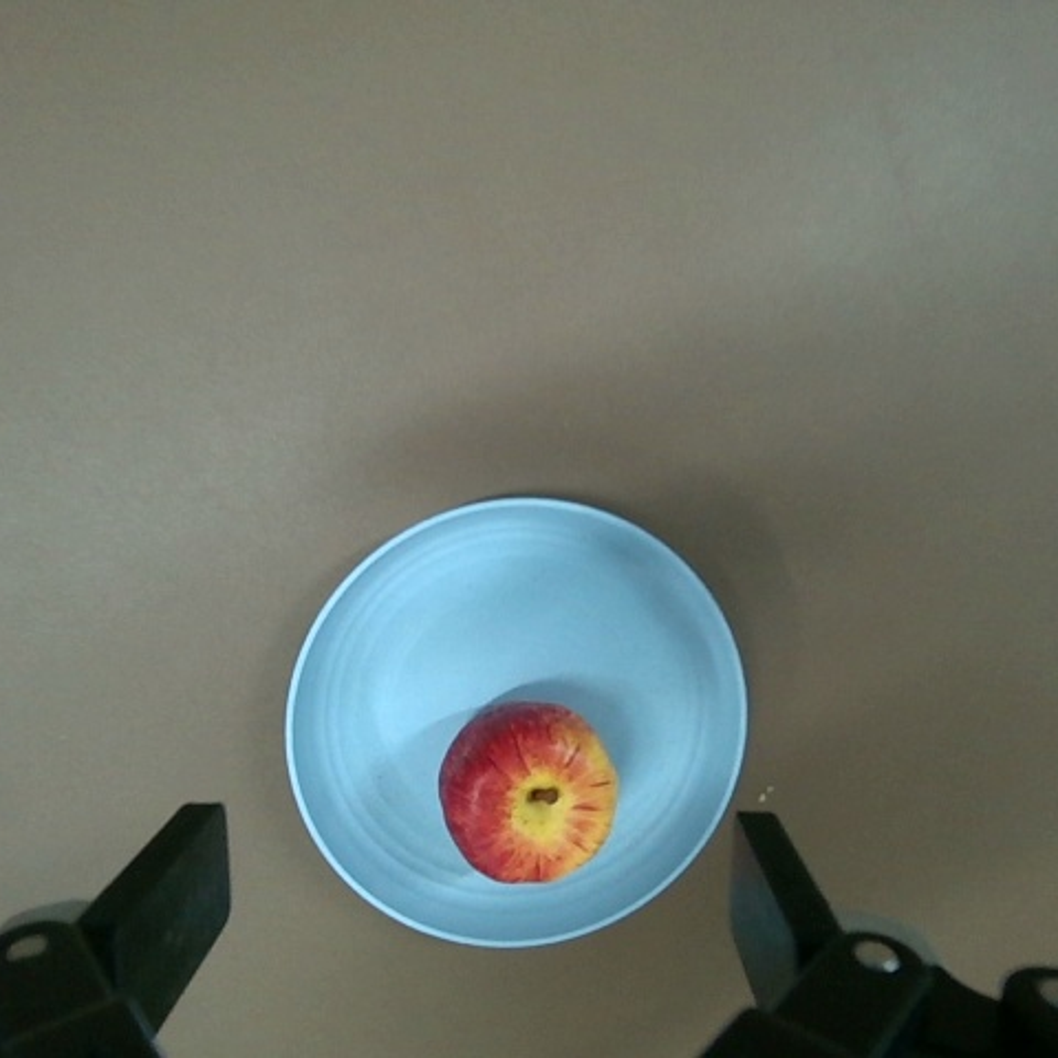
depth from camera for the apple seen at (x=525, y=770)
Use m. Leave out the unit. 0.328
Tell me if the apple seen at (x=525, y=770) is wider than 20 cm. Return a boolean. false
